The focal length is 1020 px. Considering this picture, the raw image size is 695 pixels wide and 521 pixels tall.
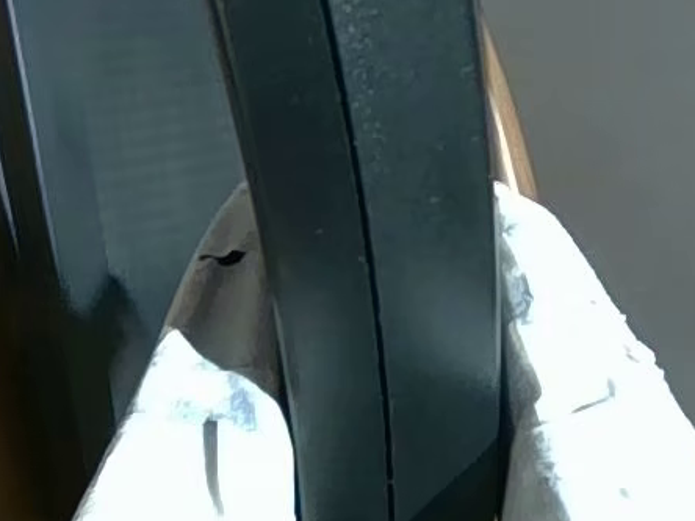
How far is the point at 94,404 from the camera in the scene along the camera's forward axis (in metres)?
0.229

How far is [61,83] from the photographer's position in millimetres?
226

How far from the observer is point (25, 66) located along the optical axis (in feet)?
0.722

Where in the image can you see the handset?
(362, 204)

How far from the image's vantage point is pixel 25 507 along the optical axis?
0.253 m

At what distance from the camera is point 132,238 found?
0.237 metres
